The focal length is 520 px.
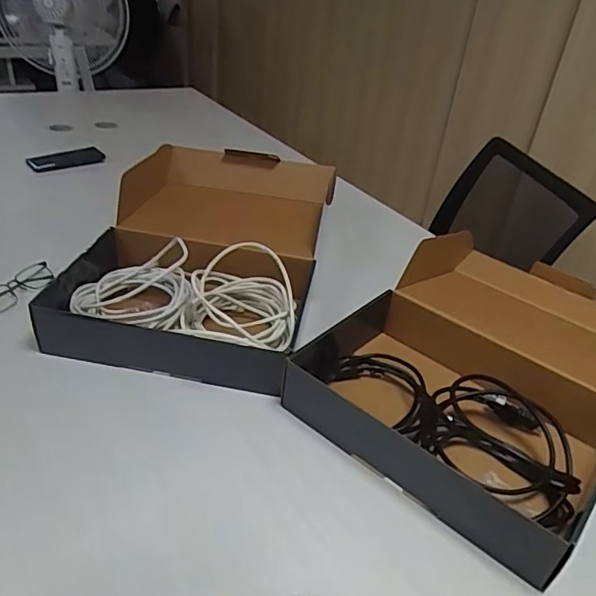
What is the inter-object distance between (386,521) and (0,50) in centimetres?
264.1

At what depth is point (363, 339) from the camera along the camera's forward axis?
753 millimetres

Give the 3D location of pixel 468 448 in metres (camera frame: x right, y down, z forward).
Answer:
(0.206, 0.182, 0.634)

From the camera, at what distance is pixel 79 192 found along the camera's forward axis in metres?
1.22

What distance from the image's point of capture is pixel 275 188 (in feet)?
3.53

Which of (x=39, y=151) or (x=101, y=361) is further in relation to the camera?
(x=39, y=151)

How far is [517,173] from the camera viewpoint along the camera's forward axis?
1737 mm

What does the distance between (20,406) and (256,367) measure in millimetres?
289

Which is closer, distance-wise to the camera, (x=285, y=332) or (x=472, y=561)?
(x=472, y=561)

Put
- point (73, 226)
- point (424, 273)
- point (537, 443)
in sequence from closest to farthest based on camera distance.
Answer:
point (537, 443) < point (424, 273) < point (73, 226)

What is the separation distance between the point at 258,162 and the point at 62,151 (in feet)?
1.82

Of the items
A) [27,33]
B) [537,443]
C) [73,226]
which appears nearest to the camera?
[537,443]

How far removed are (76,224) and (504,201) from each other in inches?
55.01

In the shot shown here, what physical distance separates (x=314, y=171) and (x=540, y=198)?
1.09 metres

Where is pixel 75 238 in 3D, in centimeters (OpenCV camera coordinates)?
(-51.1, -13.7, 120.6)

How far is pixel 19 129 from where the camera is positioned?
1422 mm

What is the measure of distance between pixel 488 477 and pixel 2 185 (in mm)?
1251

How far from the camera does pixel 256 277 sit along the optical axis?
803 mm

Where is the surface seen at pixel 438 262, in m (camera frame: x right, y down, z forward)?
(0.232, -0.059, 0.868)

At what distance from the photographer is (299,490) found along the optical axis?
0.55 meters

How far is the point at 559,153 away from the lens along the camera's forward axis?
1.69 m

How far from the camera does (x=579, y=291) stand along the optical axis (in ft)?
2.97

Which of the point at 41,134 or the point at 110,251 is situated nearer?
the point at 110,251
